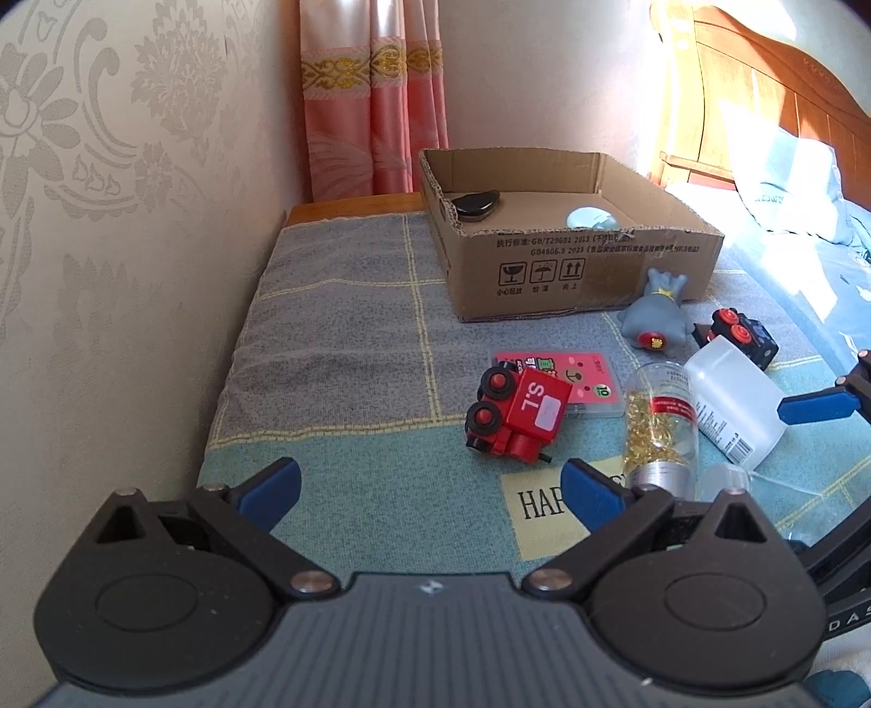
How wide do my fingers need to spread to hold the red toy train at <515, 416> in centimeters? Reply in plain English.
In reality, the red toy train at <515, 416> is 4.6 cm wide.
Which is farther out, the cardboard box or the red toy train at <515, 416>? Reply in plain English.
Looking at the cardboard box and the red toy train at <515, 416>, the one further back is the cardboard box.
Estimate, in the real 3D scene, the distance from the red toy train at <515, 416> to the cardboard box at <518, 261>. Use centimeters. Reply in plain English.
The red toy train at <515, 416> and the cardboard box at <518, 261> are 12.0 cm apart.
